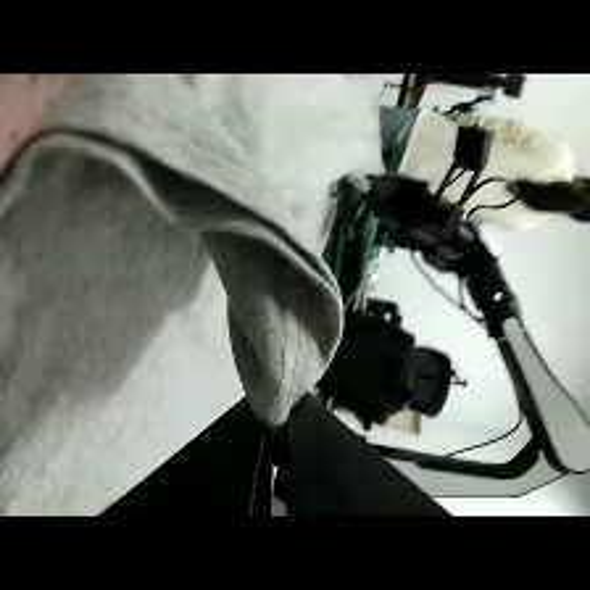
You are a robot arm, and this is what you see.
Estimate depth: point 385,478.
Answer:
110 mm.
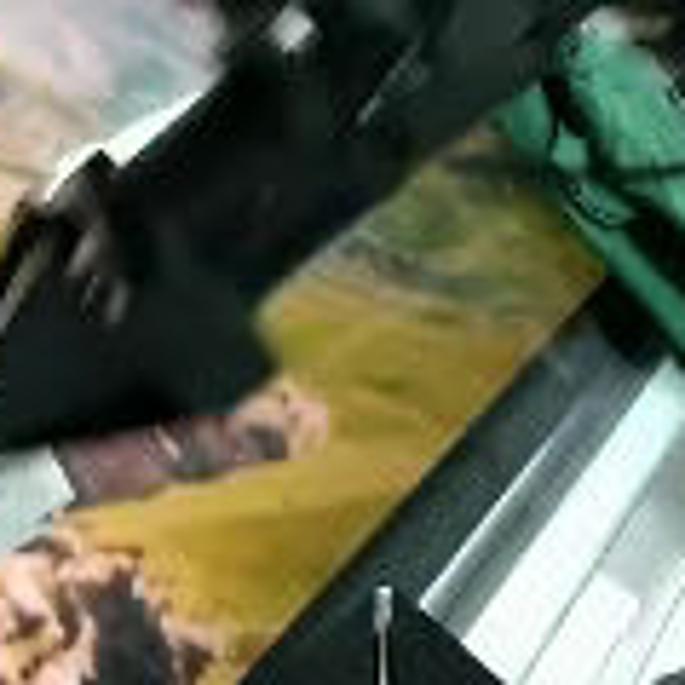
Estimate depth: point 152,77.
Answer:
723 mm.
